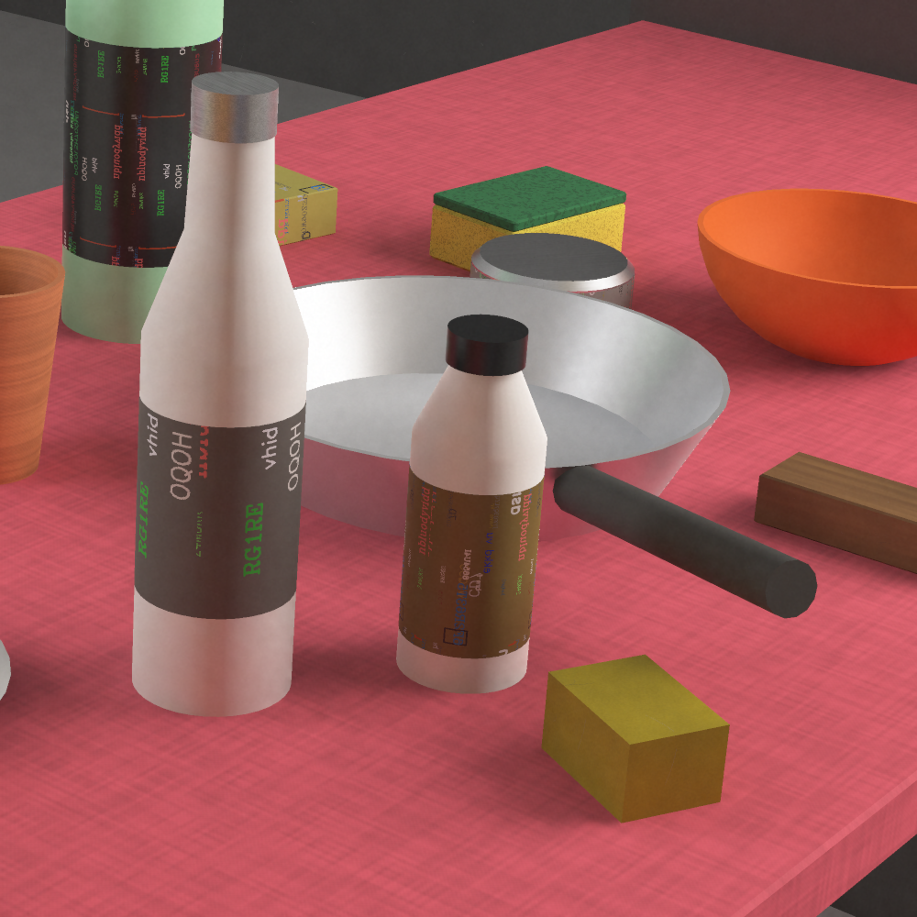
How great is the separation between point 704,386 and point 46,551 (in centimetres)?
31.7

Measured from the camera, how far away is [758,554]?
0.994 meters

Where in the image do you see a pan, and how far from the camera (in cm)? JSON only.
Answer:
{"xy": [580, 397], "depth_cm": 131.2}

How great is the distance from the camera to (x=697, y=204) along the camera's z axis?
1630mm

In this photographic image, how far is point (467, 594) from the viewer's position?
3.331 ft

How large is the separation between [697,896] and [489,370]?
208 mm

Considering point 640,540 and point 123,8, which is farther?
point 123,8

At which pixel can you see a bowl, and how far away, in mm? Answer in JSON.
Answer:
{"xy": [819, 250], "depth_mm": 1474}

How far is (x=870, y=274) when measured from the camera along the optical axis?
1468 millimetres

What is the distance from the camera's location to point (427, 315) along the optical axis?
133.2cm

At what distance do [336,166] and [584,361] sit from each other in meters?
0.383

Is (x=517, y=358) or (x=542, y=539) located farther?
(x=542, y=539)

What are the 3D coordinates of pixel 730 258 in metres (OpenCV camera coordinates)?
(0.136, -0.100, 1.361)

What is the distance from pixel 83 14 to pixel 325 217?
26.0 centimetres

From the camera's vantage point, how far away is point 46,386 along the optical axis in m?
1.178

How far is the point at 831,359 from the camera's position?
4.519 ft

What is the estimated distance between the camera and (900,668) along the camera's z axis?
1.078 meters

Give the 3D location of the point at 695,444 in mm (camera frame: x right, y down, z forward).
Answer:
(103, -6, 1188)

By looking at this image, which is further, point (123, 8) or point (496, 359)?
point (123, 8)
